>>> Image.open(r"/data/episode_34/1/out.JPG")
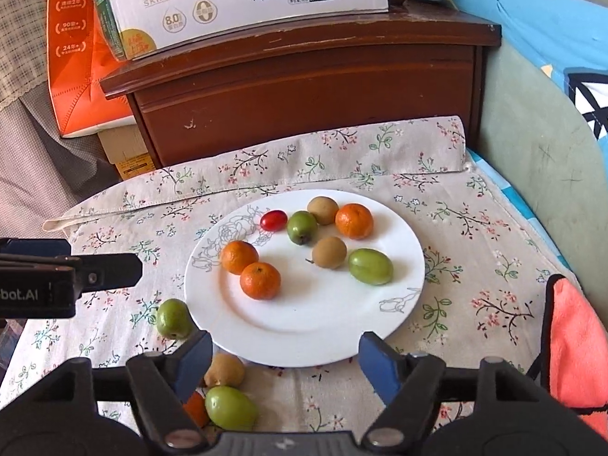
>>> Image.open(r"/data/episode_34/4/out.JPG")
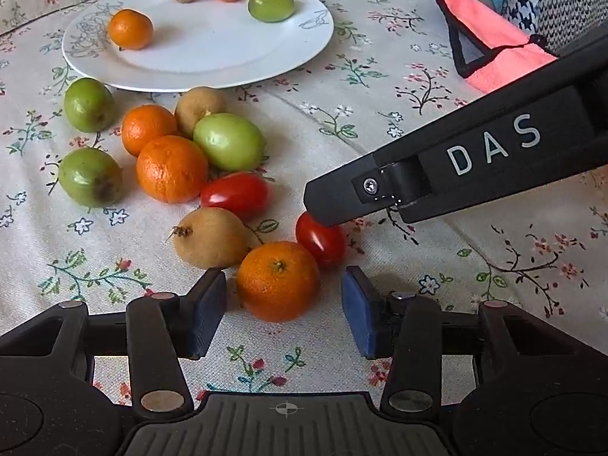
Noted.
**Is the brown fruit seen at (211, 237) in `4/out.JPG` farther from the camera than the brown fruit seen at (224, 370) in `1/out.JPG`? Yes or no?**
no

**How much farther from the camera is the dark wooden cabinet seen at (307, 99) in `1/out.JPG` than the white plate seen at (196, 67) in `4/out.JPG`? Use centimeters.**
11.1 cm

